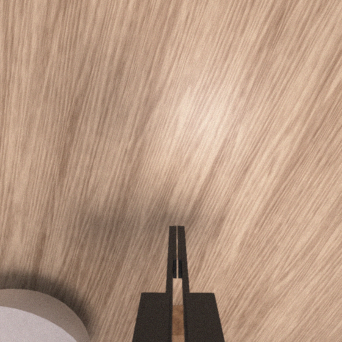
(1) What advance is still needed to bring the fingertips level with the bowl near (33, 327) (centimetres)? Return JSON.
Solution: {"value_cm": 2.1}
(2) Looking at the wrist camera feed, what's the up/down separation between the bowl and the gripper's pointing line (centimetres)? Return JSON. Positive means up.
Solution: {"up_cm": -13.2}
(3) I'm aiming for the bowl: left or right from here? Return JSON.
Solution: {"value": "left"}
